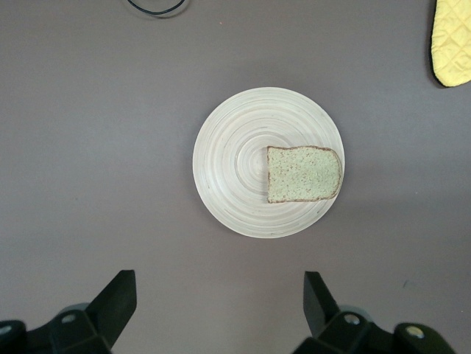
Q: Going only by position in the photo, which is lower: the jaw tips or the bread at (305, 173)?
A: the jaw tips
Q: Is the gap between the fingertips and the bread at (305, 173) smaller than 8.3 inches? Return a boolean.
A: false
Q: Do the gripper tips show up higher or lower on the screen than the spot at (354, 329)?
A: higher
